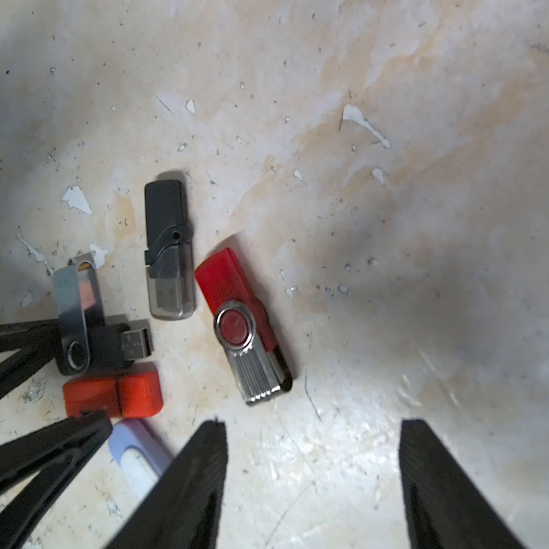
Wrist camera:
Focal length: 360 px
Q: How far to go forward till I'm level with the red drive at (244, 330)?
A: The approach depth from the fingertips to the red drive at (244, 330) is about 42 mm.
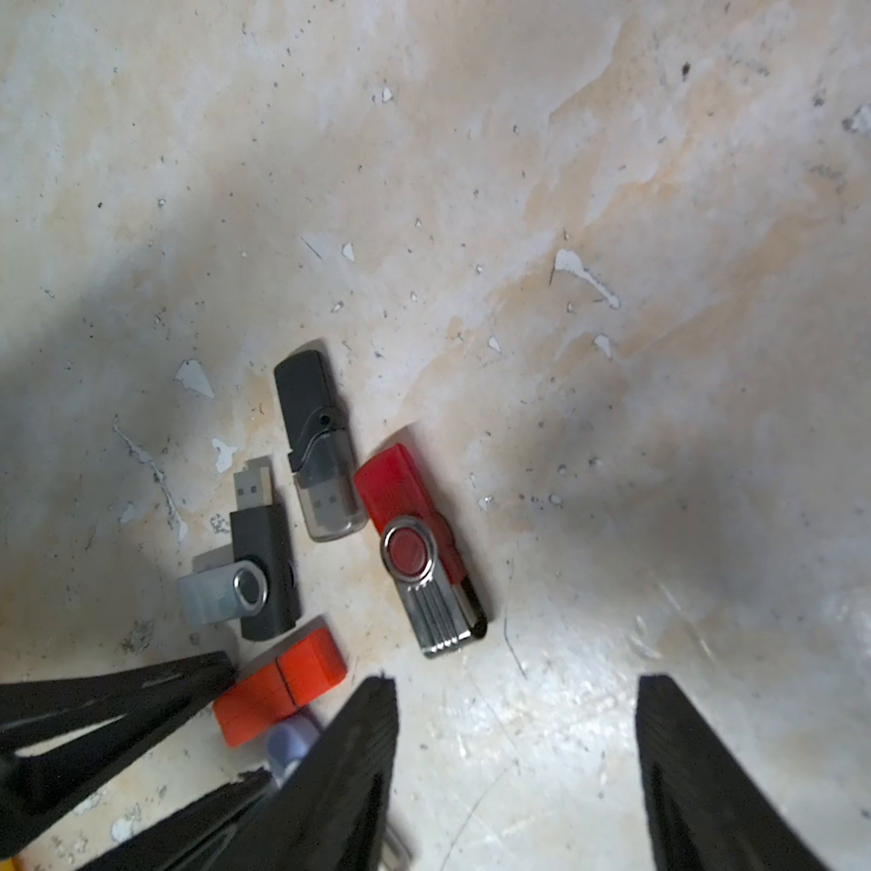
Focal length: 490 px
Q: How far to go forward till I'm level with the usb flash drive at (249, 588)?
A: The approach depth from the fingertips to the usb flash drive at (249, 588) is about 59 mm.
